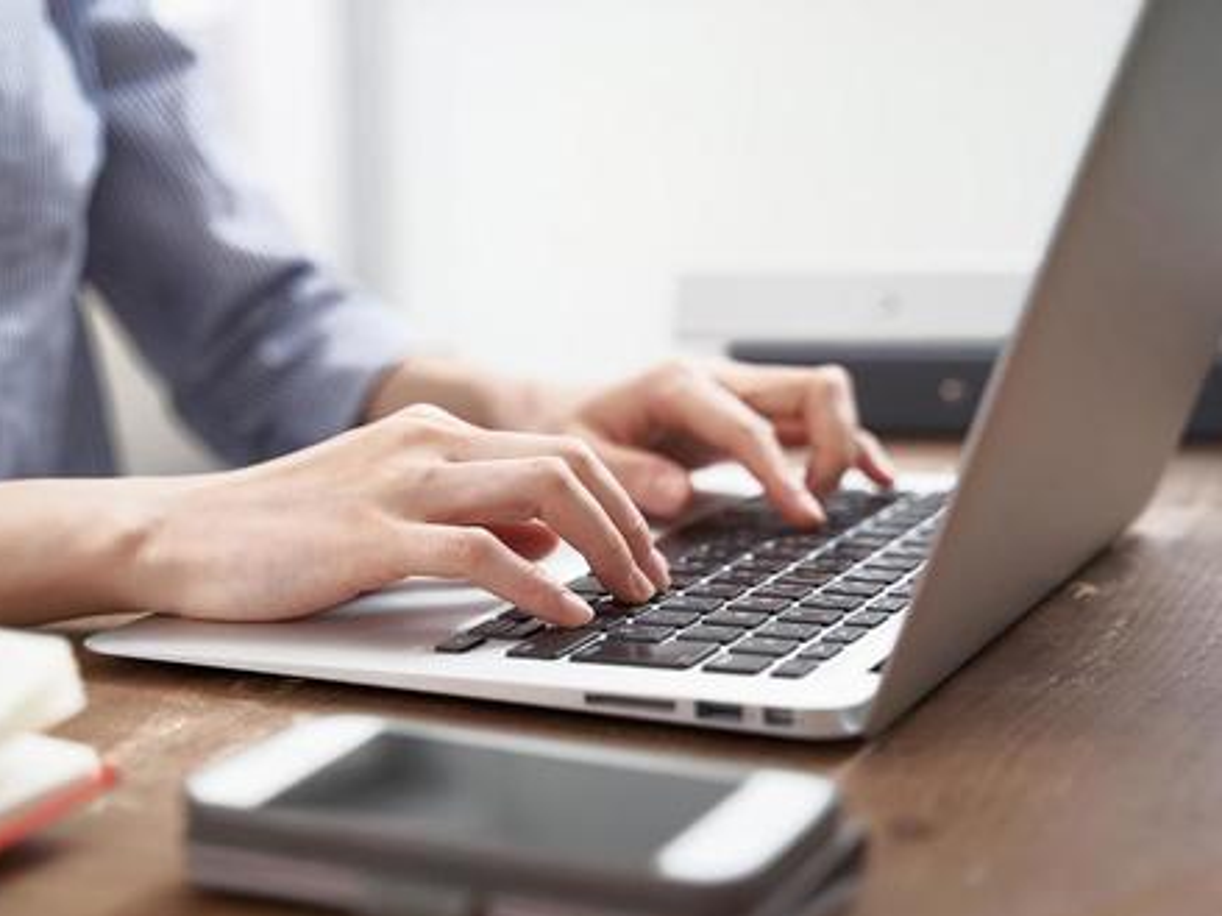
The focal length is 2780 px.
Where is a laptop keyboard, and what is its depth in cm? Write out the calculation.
Location: (744, 591)
Endpoints: (438, 647), (928, 547)
Apparent span = sqrt((928 - 438)^2 + (647 - 547)^2) = 500 px
Actual span ≈ 13.3 cm
Distance = focal length * actual span / apparent span = 2780 * 13.3 / 500 = 73.9 cm
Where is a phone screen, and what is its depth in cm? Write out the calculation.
Location: (510, 800)
Endpoints: (271, 800), (727, 794)
Apparent span = sqrt((727 - 271)^2 + (800 - 794)^2) = 456 px
Actual span ≈ 9.1 cm
Distance = focal length * actual span / apparent span = 2780 * 9.1 / 456 = 55.5 cm
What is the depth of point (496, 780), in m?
0.565
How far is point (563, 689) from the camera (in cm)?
65.8
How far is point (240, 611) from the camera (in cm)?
72.8
